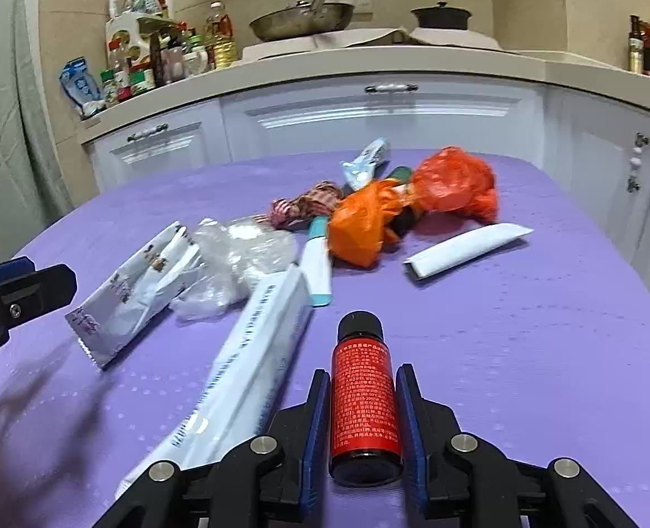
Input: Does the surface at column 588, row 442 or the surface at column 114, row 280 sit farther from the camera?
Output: The surface at column 114, row 280
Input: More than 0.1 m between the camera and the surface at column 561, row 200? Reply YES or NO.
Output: YES
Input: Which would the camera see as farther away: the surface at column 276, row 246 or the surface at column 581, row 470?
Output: The surface at column 276, row 246
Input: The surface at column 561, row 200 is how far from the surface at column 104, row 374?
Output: 0.395 m
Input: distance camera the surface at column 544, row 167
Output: 0.762 m
